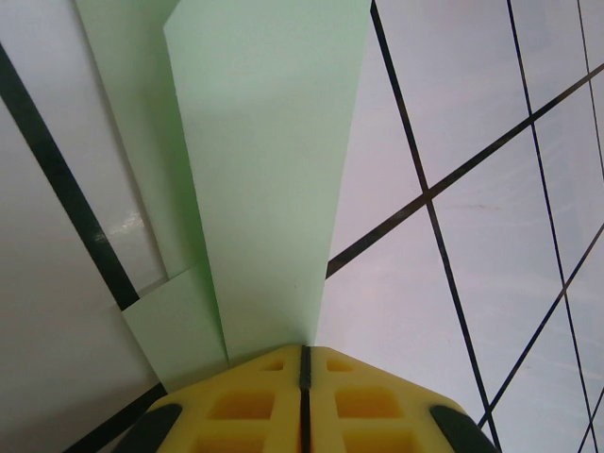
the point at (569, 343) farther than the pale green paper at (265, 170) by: 14 centimetres
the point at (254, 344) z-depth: 8 centimetres
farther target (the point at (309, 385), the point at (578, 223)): the point at (578, 223)
